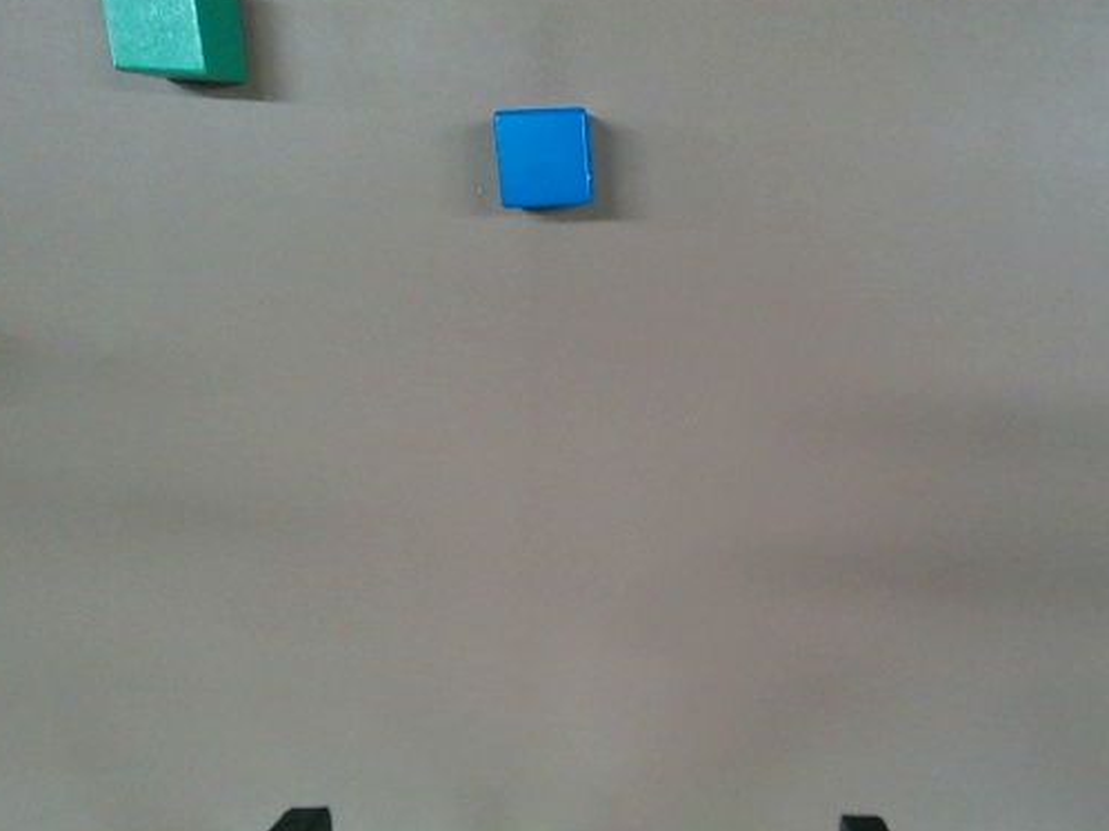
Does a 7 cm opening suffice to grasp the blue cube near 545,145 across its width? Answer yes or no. Yes
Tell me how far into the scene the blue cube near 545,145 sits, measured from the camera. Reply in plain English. Seen from the camera, the blue cube near 545,145 lies at a depth of 46.8 cm.
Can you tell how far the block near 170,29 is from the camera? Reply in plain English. Along the camera's viewing axis, the block near 170,29 is 44.2 cm out.
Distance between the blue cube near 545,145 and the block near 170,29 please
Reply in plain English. Between the blue cube near 545,145 and the block near 170,29, the distance is 20.0 cm.
